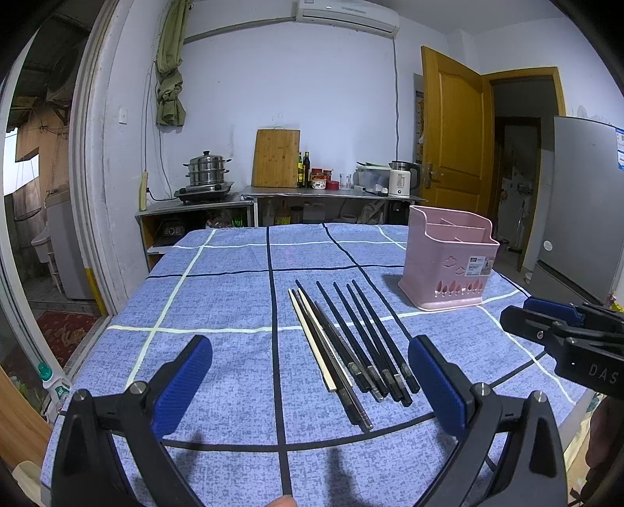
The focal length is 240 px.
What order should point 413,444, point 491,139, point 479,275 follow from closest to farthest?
point 413,444 → point 479,275 → point 491,139

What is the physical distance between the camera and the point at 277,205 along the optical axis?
160.5 cm

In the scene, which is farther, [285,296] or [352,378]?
[285,296]

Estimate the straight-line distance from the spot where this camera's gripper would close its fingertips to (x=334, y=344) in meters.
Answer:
0.14

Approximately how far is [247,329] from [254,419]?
0.410 ft

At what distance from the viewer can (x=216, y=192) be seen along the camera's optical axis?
4.001 ft

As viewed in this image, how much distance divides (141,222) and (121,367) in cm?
129.7

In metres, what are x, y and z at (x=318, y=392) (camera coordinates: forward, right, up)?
(0.203, 0.010, -0.116)

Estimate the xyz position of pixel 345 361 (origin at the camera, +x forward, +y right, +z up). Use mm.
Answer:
(237, 39, -98)

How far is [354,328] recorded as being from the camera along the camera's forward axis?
29.1 cm

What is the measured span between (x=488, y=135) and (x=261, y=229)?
2.06 metres

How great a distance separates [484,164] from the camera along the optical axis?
57.98 inches

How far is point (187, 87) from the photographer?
1.23m

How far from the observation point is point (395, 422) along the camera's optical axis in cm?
16.8

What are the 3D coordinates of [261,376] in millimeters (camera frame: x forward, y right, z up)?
(216, -46, -107)

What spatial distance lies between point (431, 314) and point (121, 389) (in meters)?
0.40

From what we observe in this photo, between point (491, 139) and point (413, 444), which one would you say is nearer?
point (413, 444)

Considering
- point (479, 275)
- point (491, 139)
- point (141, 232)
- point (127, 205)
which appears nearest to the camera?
point (479, 275)

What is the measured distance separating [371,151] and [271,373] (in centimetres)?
184.4

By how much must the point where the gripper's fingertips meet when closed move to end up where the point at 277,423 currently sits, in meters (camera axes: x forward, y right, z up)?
(0.040, -0.026, -0.096)

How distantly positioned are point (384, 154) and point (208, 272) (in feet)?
5.75

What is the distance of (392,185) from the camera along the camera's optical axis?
1396mm

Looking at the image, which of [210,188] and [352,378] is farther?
[210,188]

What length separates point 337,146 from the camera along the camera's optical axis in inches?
63.85

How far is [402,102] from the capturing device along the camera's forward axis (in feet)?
4.96

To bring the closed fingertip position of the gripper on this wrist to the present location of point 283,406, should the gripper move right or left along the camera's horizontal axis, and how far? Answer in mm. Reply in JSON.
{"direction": "left", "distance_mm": 22}

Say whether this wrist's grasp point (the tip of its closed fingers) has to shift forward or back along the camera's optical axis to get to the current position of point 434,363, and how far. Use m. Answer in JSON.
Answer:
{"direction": "back", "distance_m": 0.052}
